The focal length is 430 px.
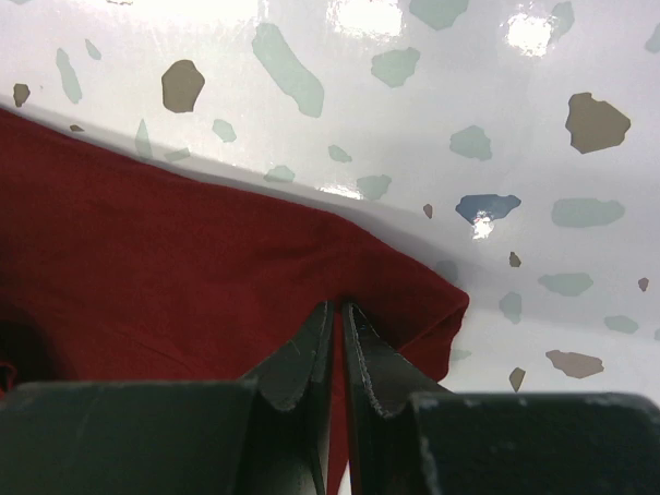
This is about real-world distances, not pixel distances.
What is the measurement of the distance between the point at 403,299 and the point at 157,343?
11.8cm

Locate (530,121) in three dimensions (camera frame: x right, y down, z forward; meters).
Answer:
(0.060, -0.038, 0.127)

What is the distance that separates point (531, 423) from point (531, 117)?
0.117 m

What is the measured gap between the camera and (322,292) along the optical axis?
0.161 meters

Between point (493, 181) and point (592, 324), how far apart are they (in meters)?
0.066

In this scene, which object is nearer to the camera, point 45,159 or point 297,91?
point 297,91

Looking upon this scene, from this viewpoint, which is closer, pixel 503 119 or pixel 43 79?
pixel 503 119

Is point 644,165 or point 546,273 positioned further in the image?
point 546,273

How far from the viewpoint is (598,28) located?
11.3 centimetres

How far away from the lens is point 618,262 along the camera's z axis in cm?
13.9

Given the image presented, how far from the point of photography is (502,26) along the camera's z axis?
0.389 feet

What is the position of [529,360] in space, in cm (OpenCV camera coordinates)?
(7.8, 4.4, 16.3)

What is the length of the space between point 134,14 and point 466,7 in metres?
0.104

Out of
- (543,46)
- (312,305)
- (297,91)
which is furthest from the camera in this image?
(312,305)

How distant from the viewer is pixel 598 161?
12.7 cm

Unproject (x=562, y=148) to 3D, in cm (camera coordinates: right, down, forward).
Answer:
(7.0, -3.0, 12.8)

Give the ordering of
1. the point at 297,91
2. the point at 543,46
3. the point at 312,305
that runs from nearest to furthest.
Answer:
the point at 543,46 < the point at 297,91 < the point at 312,305

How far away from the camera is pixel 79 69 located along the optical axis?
0.154 meters

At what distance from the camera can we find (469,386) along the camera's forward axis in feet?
0.574

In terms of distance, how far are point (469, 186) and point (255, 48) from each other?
0.267 ft

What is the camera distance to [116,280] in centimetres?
18.7

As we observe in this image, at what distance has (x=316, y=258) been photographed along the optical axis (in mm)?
157

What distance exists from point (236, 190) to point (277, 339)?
6.4 cm
